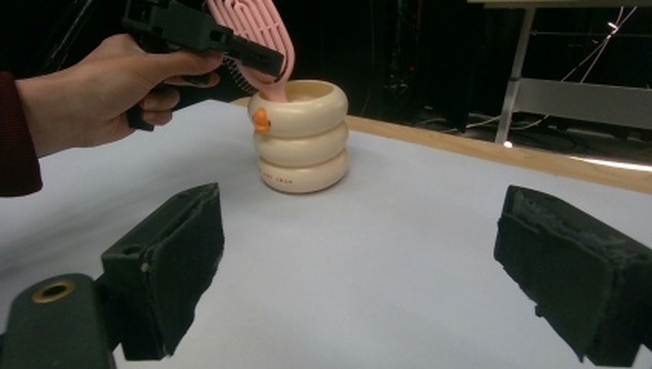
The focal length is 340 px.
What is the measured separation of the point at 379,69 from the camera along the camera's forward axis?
1.644 meters

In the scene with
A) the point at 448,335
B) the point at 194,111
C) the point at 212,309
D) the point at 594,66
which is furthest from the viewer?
the point at 594,66

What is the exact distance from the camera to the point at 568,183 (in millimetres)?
345

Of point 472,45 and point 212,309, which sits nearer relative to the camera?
point 212,309

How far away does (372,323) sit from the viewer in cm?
21.9

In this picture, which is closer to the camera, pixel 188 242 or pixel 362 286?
pixel 188 242

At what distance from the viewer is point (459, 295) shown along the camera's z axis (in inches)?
9.20

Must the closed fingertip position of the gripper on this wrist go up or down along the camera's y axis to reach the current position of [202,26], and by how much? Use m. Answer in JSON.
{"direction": "up", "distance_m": 0.131}

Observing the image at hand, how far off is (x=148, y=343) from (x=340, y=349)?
0.529 feet

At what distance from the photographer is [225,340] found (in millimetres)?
215

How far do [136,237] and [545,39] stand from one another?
6.256 ft

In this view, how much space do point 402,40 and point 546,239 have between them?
1.970 meters

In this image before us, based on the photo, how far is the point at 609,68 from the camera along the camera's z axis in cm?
142.7

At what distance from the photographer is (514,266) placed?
8.6 cm

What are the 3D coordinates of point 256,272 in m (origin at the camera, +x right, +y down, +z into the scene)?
(-0.055, 0.070, 0.264)

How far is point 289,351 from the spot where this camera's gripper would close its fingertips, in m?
0.138

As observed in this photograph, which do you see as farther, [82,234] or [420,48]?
[420,48]

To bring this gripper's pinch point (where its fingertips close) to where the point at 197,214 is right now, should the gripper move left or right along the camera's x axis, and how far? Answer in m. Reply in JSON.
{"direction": "left", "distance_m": 0.039}

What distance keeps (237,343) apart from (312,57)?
5.038 ft

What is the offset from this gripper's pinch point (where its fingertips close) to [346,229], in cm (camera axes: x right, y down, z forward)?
(1.1, 3.5, 19.1)

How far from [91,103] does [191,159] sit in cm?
19.9

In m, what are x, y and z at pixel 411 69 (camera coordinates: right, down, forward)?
(0.502, -0.668, 1.950)

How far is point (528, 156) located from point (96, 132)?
1.593ft

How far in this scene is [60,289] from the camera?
60 mm

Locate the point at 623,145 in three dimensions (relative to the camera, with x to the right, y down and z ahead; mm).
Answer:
(1503, -196, 1674)

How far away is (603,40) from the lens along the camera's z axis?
1.395 meters

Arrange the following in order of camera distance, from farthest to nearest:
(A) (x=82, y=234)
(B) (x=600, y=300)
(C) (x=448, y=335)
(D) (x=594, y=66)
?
(D) (x=594, y=66) → (A) (x=82, y=234) → (C) (x=448, y=335) → (B) (x=600, y=300)
